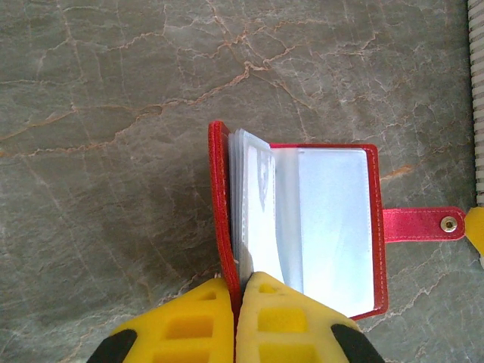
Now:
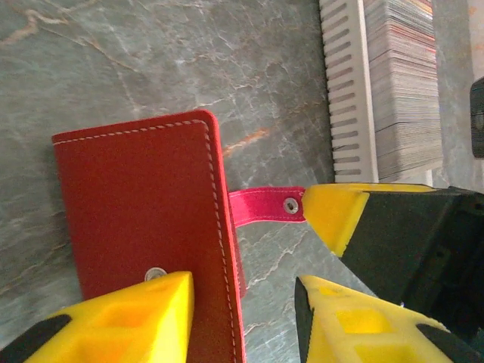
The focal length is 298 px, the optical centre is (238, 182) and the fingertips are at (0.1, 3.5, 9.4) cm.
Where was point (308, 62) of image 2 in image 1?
[454, 104]
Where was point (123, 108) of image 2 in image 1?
[298, 137]
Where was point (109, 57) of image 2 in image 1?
[292, 96]
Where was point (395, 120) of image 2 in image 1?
out of view
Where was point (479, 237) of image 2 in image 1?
out of view
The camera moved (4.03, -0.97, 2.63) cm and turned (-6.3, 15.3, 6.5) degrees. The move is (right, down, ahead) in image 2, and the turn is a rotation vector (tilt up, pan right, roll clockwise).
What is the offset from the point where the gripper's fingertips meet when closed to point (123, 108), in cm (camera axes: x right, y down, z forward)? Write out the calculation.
Same point in image 1: (298, 137)
Lens distortion: small
With the camera's turn undone = (298, 137) rotated by (6.3, -15.3, -6.5) degrees = (211, 102)
Shift in x = 211 - 123 = 88 px
Pixels from centre = 211 - 238 = -27 px
Depth = (focal length * move right - pixels from centre * move ahead) / shift = (298 * 4.03 - (-27) * 2.63) / 88 = (1200.94 - (-71.01)) / 88 = 1271.95 / 88 = 14.5 cm
Right of the camera = (x - centre x) * depth / focal length = (123 - 238) * 14.5 / 298 = -5.6 cm
Down from the camera = (y - centre y) * depth / focal length = (108 - 182) * 14.5 / 298 = -3.6 cm
From the fingertips = (right, down, depth) - fingertips = (-5.6, -3.6, 14.5) - (0.1, 3.5, 9.4) = (-5.7, -7.1, 5.1) cm
Between the fingers? no
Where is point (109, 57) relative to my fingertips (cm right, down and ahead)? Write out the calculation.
Same point in image 1: (292, 96)
Lens distortion: small
With the camera's turn undone = (292, 96) rotated by (6.3, -15.3, -6.5) degrees = (200, 59)
Shift in x = 200 - 109 = 91 px
Pixels from centre = 200 - 238 = -38 px
Depth = (focal length * move right - pixels from centre * move ahead) / shift = (298 * 4.03 - (-38) * 2.63) / 91 = (1200.94 - (-99.94)) / 91 = 1300.88 / 91 = 14.3 cm
Right of the camera = (x - centre x) * depth / focal length = (109 - 238) * 14.3 / 298 = -6.2 cm
Down from the camera = (y - centre y) * depth / focal length = (57 - 182) * 14.3 / 298 = -6.0 cm
From the fingertips = (right, down, depth) - fingertips = (-6.2, -6.0, 14.3) - (0.1, 3.5, 9.4) = (-6.3, -9.5, 4.9) cm
Between the fingers? no
